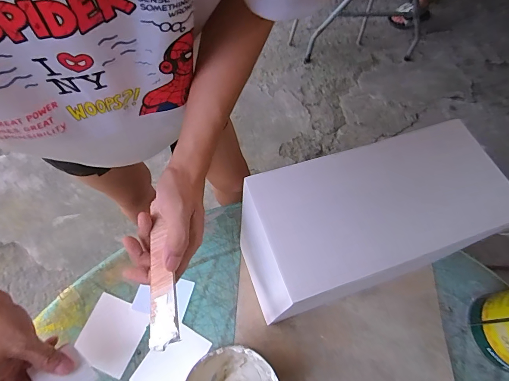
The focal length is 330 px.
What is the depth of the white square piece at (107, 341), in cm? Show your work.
Endpoints: (128, 302), (94, 368)
Actual size ≈ 9.8 cm
Apparent size = √((128 − 94)² + (368 − 302)²) = 74 px
Distance = focal length × actual size ÷ apparent size = 330 × 9.8 ÷ 74 = 43.7 cm
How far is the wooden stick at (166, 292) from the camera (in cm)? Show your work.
Endpoints: (162, 219), (160, 351)
Actual size ≈ 12.5 cm
Apparent size = √((162 − 160)² + (351 − 219)²) = 132 px
Distance = focal length × actual size ÷ apparent size = 330 × 12.5 ÷ 132 = 31.2 cm
